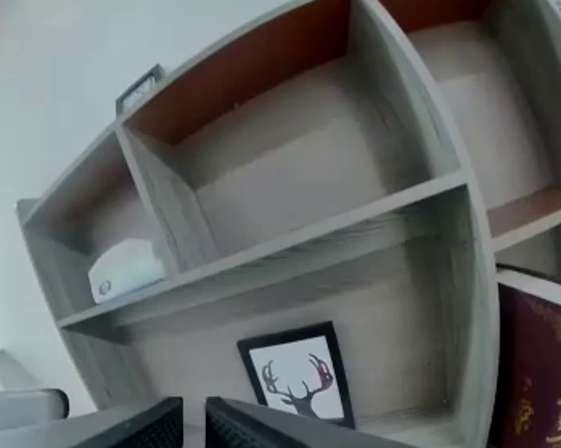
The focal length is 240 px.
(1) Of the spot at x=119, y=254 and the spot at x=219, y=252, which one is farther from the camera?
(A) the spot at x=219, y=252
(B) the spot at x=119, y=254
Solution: A
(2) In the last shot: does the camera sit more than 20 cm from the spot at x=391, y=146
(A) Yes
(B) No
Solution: A
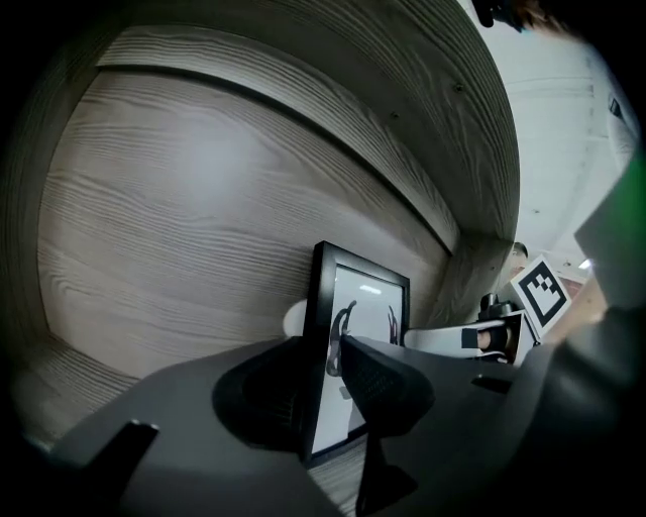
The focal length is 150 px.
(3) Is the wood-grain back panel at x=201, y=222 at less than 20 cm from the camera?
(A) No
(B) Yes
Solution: B
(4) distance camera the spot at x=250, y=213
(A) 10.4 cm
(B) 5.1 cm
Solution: A
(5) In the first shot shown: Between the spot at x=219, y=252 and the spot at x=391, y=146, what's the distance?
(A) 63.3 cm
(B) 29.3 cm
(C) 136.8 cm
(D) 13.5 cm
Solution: B
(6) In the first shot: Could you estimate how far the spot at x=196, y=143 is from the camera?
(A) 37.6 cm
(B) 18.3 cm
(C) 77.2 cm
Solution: A
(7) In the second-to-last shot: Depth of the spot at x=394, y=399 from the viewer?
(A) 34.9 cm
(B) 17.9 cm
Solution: A
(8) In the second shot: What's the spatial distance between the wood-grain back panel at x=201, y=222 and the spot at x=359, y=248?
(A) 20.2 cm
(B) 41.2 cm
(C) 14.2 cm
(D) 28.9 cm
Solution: C
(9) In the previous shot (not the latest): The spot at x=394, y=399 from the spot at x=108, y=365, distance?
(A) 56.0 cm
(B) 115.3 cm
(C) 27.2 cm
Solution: A
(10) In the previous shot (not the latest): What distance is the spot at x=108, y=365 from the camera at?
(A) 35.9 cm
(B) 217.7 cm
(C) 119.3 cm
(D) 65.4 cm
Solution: A
